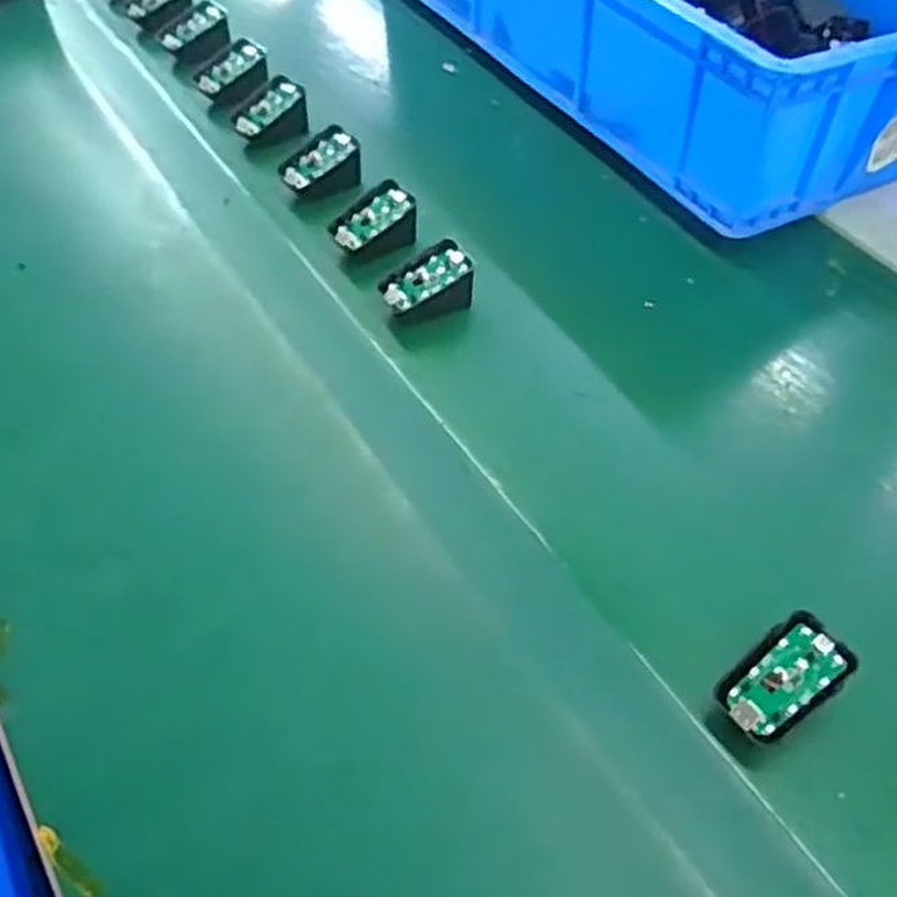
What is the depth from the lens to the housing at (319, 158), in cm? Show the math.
Edges: (293, 194), (358, 141)
Real size across the line of sight: about 7.2 cm
Apparent size = sqrt((358 - 293)^2 + (194 - 141)^2) = 84 px
Focal length: about 850 px
Distance = focal length * real size / apparent size = 850 * 7.2 / 84 = 72.9 cm
